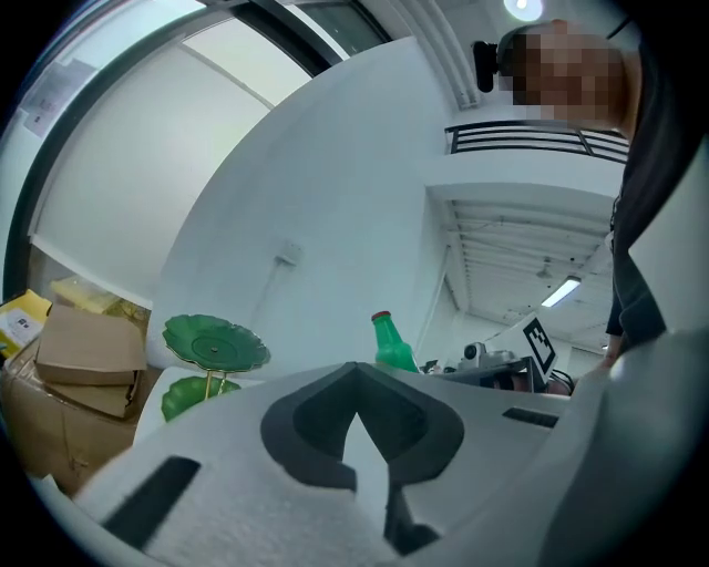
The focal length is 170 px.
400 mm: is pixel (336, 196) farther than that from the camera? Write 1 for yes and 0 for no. 1
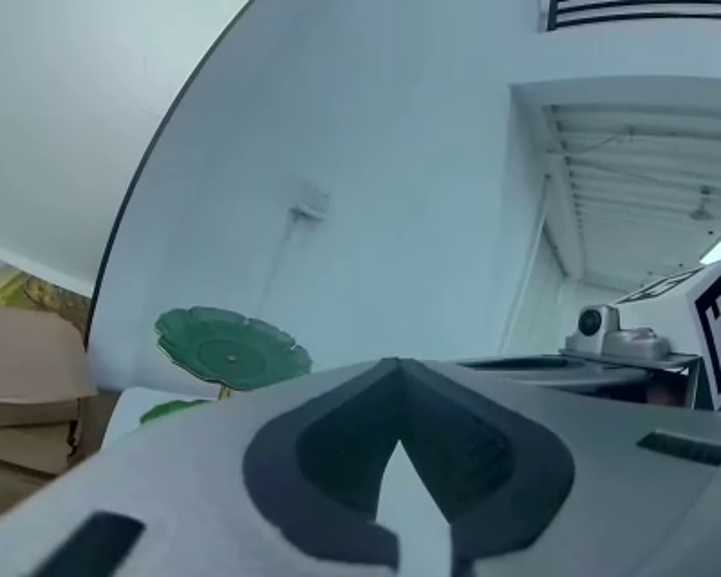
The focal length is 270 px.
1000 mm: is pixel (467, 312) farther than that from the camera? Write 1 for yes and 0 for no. 1
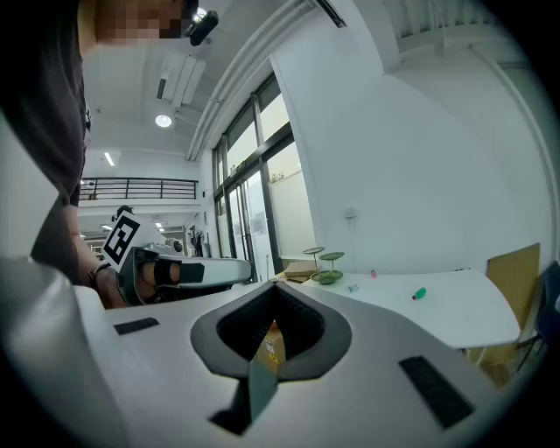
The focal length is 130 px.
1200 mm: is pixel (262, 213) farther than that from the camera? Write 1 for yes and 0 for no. 1
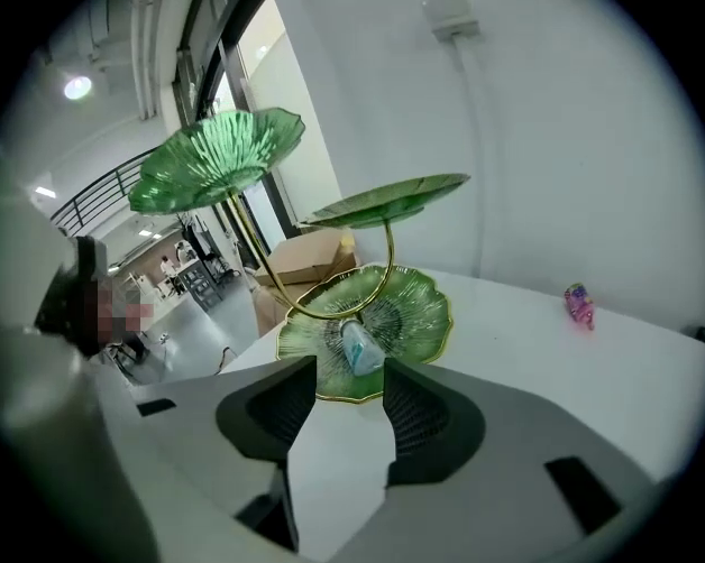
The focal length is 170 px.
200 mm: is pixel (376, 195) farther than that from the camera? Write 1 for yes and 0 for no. 1
